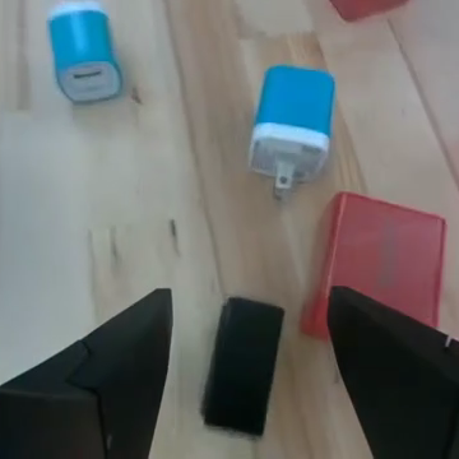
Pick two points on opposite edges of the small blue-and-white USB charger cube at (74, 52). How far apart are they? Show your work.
Physical span ~ 2.6 cm
Edges: (53, 56), (112, 45)
Span in the image = sqrt((112 - 53)**2 + (56 - 45)**2) = 60 px
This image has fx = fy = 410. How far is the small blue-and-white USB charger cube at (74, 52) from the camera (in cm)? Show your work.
Distance from the camera = focal length * physical span / span in the image = 410 * 2.6 / 60 = 17.8 cm
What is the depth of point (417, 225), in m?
0.16
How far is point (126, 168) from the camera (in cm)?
19.4
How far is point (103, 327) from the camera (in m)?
0.08
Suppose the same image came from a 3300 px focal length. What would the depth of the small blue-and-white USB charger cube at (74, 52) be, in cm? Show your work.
Distance from the camera = focal length * physical span / span in the image = 3300 * 2.6 / 60 = 143.0 cm
